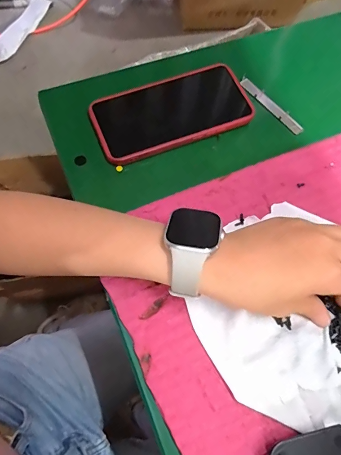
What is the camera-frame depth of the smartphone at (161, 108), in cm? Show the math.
Edges: (96, 137), (244, 89)
Physical size across the line of sight ~ 16.3 cm
Apparent size = sqrt((244 - 96)**2 + (137 - 89)**2) = 156 px
Focal length ~ 350 px
Distance from the camera = focal length * physical size / apparent size = 350 * 16.3 / 156 = 36.6 cm
